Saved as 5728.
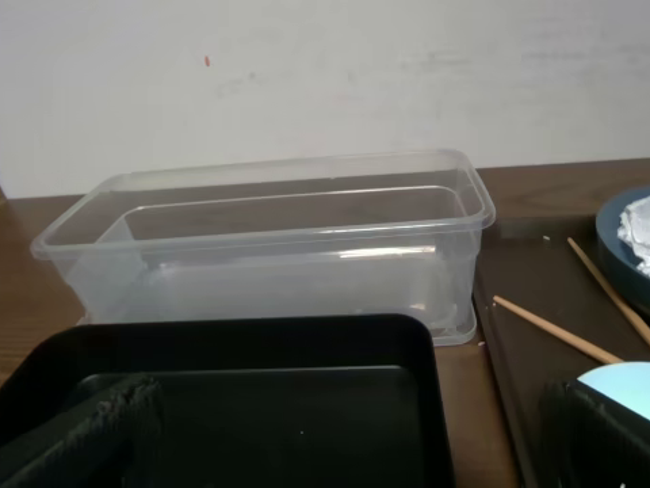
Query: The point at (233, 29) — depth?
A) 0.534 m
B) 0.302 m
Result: A) 0.534 m
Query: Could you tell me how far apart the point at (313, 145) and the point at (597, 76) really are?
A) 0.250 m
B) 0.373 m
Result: B) 0.373 m
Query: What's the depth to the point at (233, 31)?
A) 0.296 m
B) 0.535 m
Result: B) 0.535 m
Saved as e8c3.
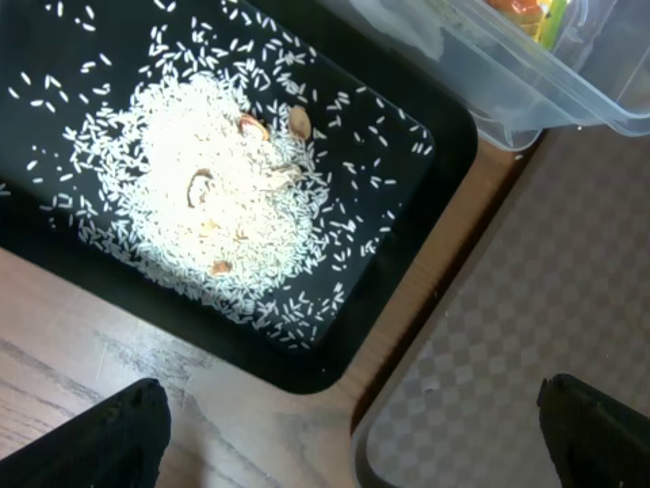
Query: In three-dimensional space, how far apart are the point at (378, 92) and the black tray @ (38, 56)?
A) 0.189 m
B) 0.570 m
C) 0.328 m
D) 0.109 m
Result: A) 0.189 m
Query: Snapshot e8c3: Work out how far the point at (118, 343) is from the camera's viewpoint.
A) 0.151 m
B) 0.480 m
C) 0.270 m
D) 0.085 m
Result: C) 0.270 m
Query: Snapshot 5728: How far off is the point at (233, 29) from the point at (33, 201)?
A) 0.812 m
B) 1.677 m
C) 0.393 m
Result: C) 0.393 m
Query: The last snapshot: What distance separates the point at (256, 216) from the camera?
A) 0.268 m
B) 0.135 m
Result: A) 0.268 m
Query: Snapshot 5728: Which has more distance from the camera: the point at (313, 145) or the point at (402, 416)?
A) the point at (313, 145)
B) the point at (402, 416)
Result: A) the point at (313, 145)
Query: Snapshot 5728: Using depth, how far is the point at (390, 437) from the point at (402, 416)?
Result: 0.016 m.
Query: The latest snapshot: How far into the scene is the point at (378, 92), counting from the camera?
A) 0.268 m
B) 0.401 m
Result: A) 0.268 m
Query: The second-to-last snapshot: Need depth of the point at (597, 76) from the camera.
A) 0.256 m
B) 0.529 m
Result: B) 0.529 m
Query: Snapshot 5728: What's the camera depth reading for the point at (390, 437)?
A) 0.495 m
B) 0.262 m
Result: B) 0.262 m
